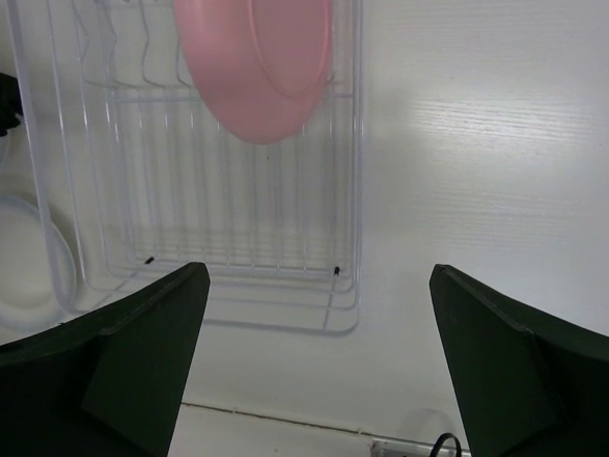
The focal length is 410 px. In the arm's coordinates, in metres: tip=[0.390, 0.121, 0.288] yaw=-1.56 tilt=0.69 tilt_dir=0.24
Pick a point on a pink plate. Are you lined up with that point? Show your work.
Pink plate: pixel (255, 43)
Spot straight below the gripper: (370, 182)
Error right in the picture: about -0.066 m
Error up in the picture: about 0.110 m
Picture right, in the arm's axes = (cos(yaw), sin(yaw)) = (cos(-1.56), sin(-1.56)) = (0.011, -1.000)
Picture up, in the arm's axes = (-sin(yaw), cos(yaw)) = (1.000, 0.011)
Move = error right * picture right + error up * picture up = -0.066 * (0.011, -1.000) + 0.110 * (1.000, 0.011) = (0.109, 0.067) m
Target = tip + move = (0.390, 0.121) + (0.109, 0.067) = (0.499, 0.188) m
Distance to move = sqrt(0.109^2 + 0.067^2) = 0.128 m
Lined up (within 0.02 m)? 0.128 >= 0.02, so no
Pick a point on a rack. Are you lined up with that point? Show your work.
Rack: pixel (243, 269)
Spot straight below the gripper: (370, 182)
Error right in the picture: about -0.150 m
Error up in the picture: about -0.107 m
Picture right, in the arm's axes = (cos(yaw), sin(yaw)) = (cos(-1.56), sin(-1.56)) = (0.011, -1.000)
Picture up, in the arm's axes = (-sin(yaw), cos(yaw)) = (1.000, 0.011)
Move = error right * picture right + error up * picture up = -0.150 * (0.011, -1.000) + (-0.107) * (1.000, 0.011) = (-0.109, 0.149) m
Target = tip + move = (0.390, 0.121) + (-0.109, 0.149) = (0.281, 0.270) m
Distance to move = sqrt((-0.109)^2 + 0.149^2) = 0.185 m
Lined up (within 0.02 m)? 0.185 >= 0.02, so no
